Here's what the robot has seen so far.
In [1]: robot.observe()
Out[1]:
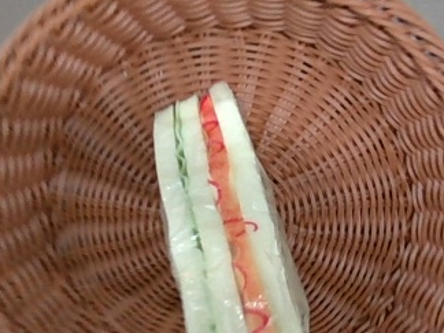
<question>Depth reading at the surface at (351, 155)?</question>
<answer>The camera is 31.0 cm from the surface at (351, 155).</answer>
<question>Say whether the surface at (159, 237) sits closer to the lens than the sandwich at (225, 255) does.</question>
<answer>no</answer>
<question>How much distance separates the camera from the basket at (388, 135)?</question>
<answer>Depth: 30.8 cm.</answer>
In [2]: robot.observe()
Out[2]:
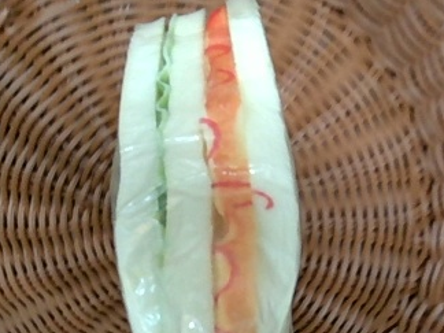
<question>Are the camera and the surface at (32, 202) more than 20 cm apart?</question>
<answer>yes</answer>
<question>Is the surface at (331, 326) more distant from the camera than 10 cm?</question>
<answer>yes</answer>
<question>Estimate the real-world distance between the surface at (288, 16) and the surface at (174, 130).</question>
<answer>The distance is about 9.7 cm.</answer>
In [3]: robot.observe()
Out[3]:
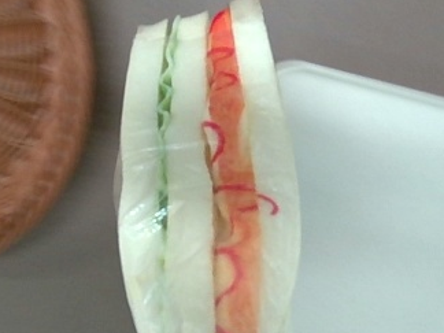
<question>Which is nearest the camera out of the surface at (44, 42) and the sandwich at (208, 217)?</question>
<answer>The sandwich at (208, 217).</answer>
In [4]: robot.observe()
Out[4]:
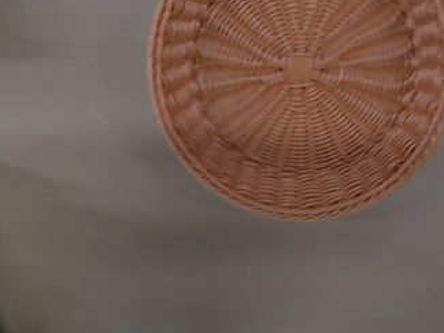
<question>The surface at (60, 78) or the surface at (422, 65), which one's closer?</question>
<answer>The surface at (422, 65).</answer>
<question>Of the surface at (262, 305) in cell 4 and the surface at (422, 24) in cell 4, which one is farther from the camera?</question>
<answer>Looks like the surface at (262, 305) in cell 4.</answer>
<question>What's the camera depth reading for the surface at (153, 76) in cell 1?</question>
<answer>Around 31.0 cm.</answer>
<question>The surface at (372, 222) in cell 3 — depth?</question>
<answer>It's roughly 39.1 cm from the lens.</answer>
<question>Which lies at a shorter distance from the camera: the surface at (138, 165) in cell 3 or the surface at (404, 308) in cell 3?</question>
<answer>Looks like the surface at (138, 165) in cell 3.</answer>
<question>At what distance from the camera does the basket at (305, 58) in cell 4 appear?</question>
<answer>That's 53.4 cm.</answer>
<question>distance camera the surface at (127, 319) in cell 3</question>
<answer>I'd estimate 42.5 cm.</answer>
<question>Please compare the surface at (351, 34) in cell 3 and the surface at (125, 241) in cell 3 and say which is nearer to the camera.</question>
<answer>It looks like the surface at (125, 241) in cell 3 is nearer.</answer>
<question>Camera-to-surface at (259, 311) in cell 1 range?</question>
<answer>22.1 cm or so.</answer>
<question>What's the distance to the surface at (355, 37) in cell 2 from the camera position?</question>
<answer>Looks like 22.4 cm.</answer>
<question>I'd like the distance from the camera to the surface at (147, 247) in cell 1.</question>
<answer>About 32.7 cm from the camera.</answer>
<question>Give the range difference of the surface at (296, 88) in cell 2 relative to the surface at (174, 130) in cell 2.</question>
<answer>7.4 cm.</answer>
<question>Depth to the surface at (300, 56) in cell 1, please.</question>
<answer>Estimated at 30.4 cm.</answer>
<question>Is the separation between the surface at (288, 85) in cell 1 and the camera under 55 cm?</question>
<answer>yes</answer>
